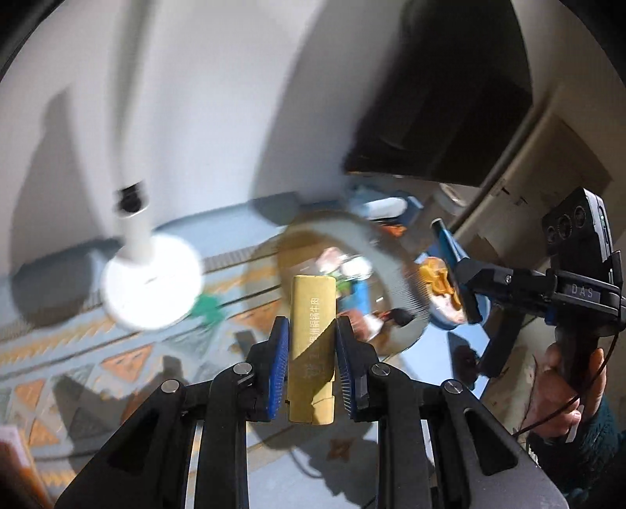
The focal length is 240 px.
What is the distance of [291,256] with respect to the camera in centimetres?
39.2

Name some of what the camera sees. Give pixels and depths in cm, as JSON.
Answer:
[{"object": "flat yellow lighter", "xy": [313, 332], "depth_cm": 11.6}]

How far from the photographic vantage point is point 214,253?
1.216 ft

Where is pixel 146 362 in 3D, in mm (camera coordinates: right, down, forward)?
(-207, 128, 232)

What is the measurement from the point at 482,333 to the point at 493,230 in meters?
3.215

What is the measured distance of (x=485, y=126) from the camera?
462mm

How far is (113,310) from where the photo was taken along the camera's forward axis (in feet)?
0.769

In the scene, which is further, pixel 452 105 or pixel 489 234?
pixel 489 234

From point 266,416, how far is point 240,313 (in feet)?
0.897

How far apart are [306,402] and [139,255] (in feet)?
0.978

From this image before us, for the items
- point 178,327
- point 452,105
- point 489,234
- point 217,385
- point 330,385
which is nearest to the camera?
point 217,385

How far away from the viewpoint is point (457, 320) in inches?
18.44

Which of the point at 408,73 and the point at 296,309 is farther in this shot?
the point at 408,73

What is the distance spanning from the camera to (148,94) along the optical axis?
182mm

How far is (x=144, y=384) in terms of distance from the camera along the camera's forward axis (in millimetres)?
214

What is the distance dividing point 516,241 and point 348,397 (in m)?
3.781

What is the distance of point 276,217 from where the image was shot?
1.530 ft

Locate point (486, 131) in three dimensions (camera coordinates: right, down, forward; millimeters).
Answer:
(519, -382, 487)
